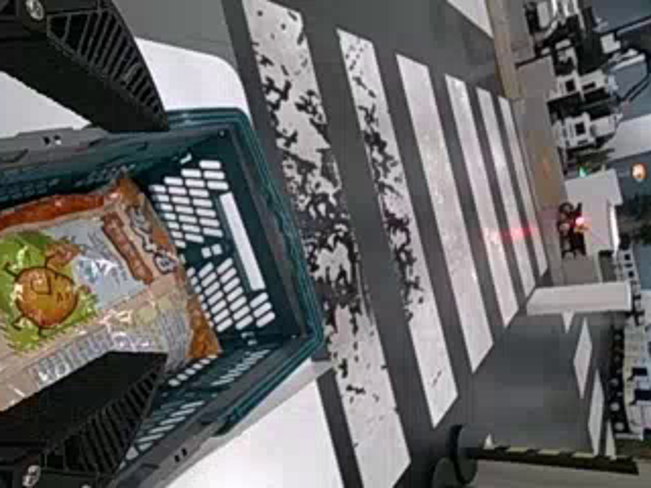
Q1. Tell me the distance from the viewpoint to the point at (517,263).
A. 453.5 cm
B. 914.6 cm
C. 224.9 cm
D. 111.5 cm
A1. A

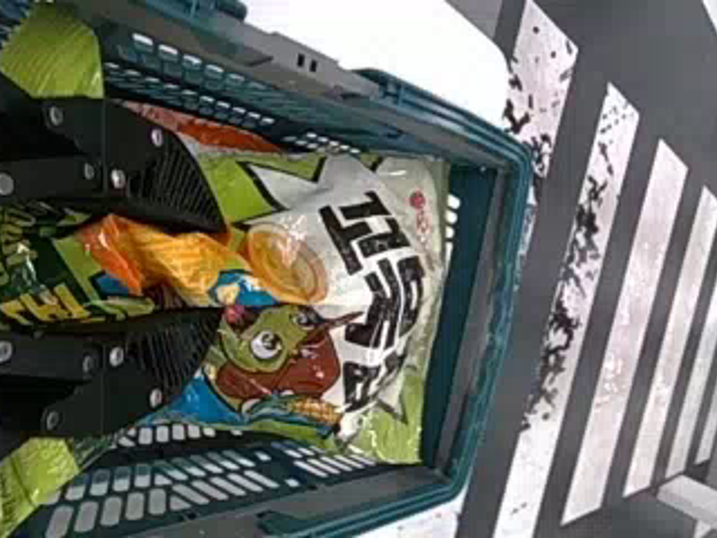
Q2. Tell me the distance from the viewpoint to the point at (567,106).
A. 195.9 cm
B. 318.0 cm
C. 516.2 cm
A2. A

